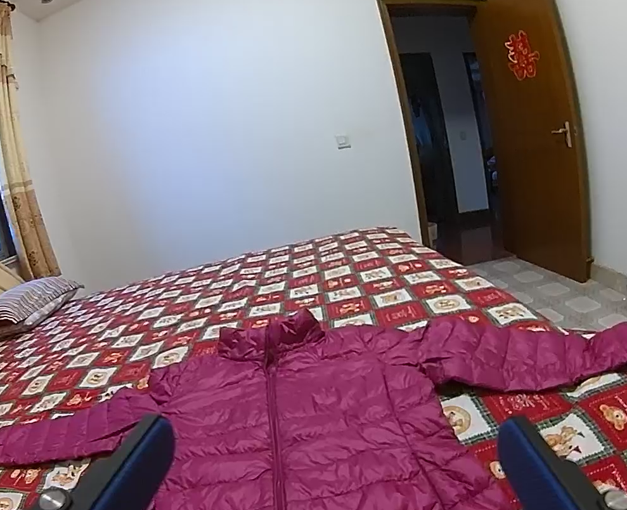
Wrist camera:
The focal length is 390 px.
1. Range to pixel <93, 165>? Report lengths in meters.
2.19
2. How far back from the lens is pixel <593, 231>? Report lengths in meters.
1.88
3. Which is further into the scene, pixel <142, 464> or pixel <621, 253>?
pixel <621, 253>
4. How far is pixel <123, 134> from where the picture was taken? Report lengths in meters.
2.20
